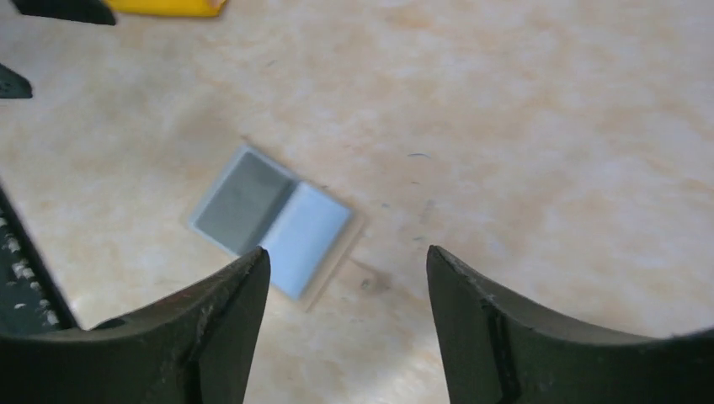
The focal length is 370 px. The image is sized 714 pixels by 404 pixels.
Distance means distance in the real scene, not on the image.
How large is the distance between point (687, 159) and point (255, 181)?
1.291ft

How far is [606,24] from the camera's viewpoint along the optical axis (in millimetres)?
357

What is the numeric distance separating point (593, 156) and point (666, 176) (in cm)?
6.4

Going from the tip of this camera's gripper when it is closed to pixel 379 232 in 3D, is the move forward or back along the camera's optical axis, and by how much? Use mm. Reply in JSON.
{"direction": "forward", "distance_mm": 191}

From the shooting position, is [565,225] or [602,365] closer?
[602,365]

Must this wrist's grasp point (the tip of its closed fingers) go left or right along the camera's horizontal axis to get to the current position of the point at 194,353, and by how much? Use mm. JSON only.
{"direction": "left", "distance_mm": 35}

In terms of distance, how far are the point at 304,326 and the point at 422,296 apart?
11.0cm

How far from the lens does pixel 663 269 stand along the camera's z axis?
0.307 meters

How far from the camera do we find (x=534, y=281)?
31.7 cm

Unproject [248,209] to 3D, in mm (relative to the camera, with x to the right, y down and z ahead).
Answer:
(-101, 5, 341)

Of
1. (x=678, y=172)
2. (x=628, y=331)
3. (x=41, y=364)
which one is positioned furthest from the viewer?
(x=678, y=172)

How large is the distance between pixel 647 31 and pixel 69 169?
0.611 m

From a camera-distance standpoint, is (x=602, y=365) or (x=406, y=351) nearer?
(x=602, y=365)

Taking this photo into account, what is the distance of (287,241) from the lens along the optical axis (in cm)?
33.6

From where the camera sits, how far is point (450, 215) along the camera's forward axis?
0.336 metres

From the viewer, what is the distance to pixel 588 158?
0.333m

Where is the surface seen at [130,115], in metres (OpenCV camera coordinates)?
(-0.249, -0.097, 0.396)

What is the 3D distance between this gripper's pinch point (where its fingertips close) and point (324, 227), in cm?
18.4

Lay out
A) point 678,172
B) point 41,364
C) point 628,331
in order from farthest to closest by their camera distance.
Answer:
point 678,172, point 628,331, point 41,364

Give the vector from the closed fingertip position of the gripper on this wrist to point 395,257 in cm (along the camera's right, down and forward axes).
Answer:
(3.9, 2.8, 18.5)

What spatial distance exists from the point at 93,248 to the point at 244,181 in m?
0.180

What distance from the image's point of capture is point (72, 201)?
383mm

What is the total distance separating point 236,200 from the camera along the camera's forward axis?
13.42 inches

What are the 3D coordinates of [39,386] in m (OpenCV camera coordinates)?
(-0.042, 0.024, 0.047)

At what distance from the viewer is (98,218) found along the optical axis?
0.375 metres

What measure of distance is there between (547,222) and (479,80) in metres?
0.152

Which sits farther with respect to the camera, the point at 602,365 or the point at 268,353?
the point at 268,353
